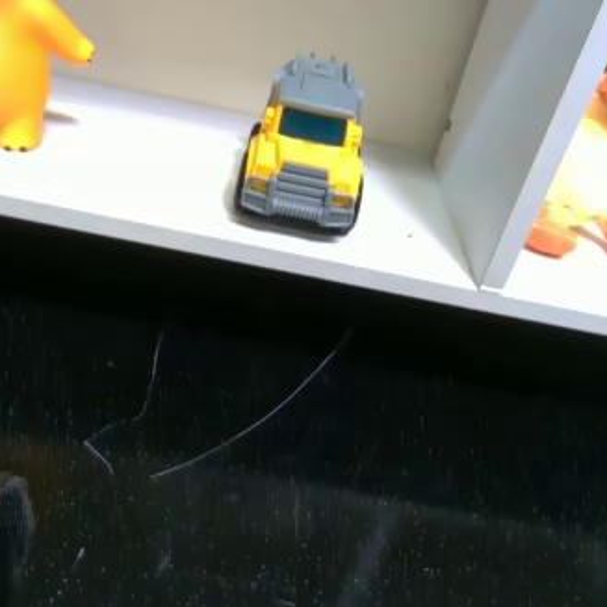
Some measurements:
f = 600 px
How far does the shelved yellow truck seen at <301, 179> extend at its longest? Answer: ~3.3 inches
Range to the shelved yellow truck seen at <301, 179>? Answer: ~11.0 inches
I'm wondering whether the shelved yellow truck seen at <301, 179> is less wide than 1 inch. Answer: no
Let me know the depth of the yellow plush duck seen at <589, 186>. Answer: ~13.6 inches
